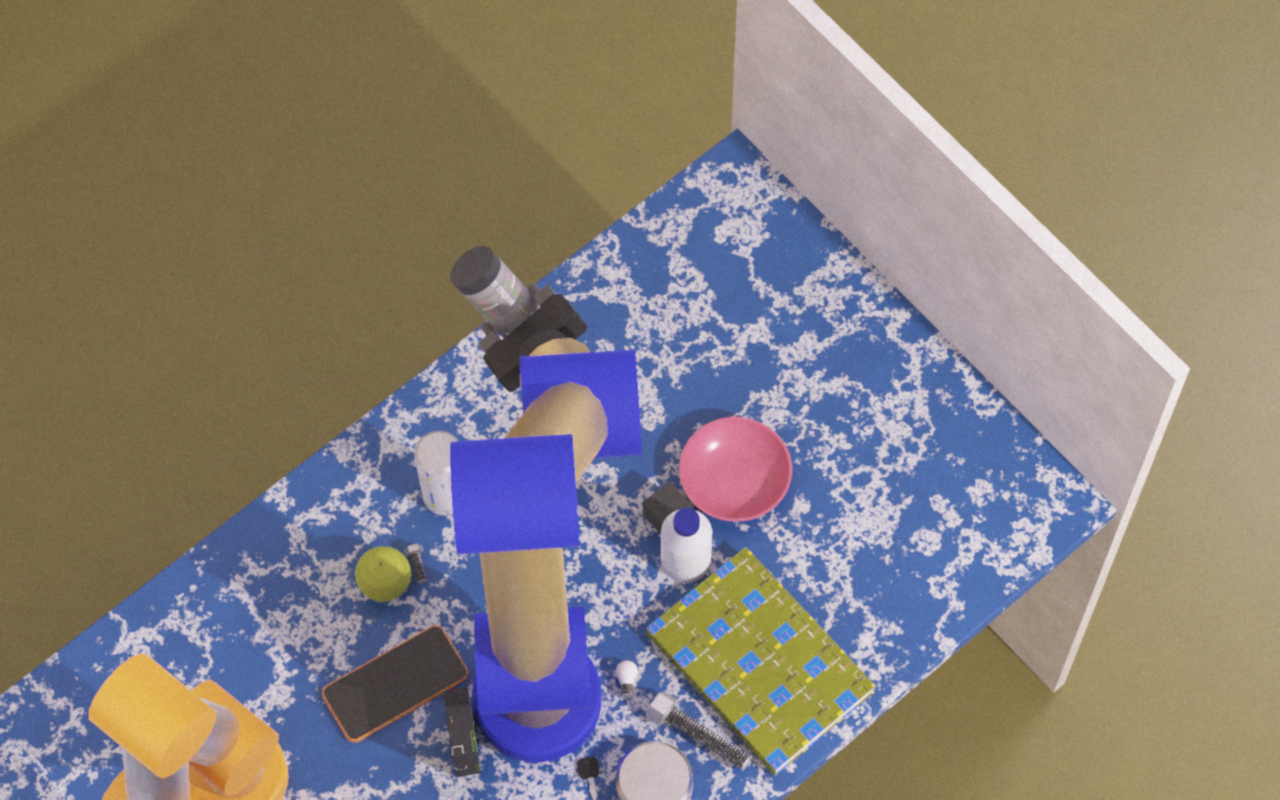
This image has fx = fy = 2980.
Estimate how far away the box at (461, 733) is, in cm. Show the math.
True span: about 9.9 cm
Endpoints: (455, 689), (468, 774)
Apparent span = sqrt((468 - 455)^2 + (774 - 689)^2) = 86 px
Distance from the camera = focal length * true span / apparent span = 2980 * 9.9 / 86 = 343.0 cm
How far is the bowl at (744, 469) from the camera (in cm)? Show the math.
True span: about 12.8 cm
Endpoints: (680, 469), (791, 469)
Apparent span = 791 - 680 = 111 px
Distance from the camera = focal length * true span / apparent span = 2980 * 12.8 / 111 = 343.6 cm
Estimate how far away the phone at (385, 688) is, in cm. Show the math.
True span: about 15.4 cm
Endpoints: (335, 717), (455, 649)
Apparent span = sqrt((455 - 335)^2 + (717 - 649)^2) = 138 px
Distance from the camera = focal length * true span / apparent span = 2980 * 15.4 / 138 = 332.6 cm
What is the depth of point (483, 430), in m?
3.486
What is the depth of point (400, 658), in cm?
336.7
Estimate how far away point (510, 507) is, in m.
2.852
